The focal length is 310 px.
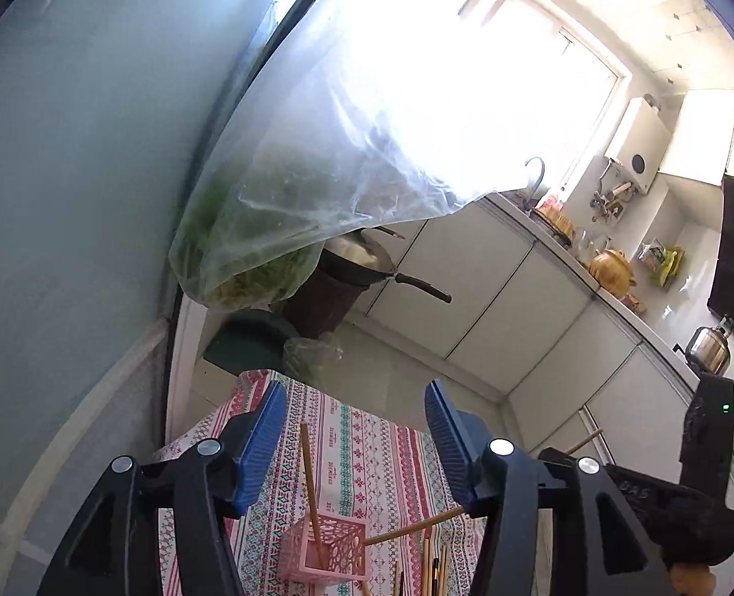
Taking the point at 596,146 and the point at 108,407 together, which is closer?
the point at 108,407

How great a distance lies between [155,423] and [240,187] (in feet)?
1.265

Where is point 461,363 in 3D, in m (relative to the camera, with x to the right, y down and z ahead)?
(0.425, 0.289, 1.328)

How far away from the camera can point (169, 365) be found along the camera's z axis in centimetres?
28.9

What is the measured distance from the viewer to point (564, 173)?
1442 millimetres

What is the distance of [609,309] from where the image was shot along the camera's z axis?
98.3cm

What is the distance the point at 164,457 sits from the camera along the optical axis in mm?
303

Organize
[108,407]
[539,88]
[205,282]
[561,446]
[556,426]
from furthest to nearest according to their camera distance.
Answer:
[539,88] > [556,426] > [561,446] > [108,407] > [205,282]

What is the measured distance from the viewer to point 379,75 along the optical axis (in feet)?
0.433

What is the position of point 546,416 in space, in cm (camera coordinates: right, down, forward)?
(73.8, 47.3, 104.4)

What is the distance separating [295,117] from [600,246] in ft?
6.277

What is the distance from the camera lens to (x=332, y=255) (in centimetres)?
85.8

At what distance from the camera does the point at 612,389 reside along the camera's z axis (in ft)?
2.607

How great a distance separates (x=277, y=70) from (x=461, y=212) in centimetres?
104.1

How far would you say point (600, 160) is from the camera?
4.274 ft

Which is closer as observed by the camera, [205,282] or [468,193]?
[205,282]

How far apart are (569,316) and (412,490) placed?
1.107 meters

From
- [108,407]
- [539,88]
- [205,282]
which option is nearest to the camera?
[205,282]

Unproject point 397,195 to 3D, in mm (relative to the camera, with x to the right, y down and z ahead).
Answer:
(17, -57, 165)

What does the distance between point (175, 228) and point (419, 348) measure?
47.37 inches

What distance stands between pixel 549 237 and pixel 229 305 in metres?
1.211

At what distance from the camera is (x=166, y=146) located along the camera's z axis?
150mm

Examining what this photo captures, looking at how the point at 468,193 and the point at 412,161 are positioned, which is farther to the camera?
the point at 468,193
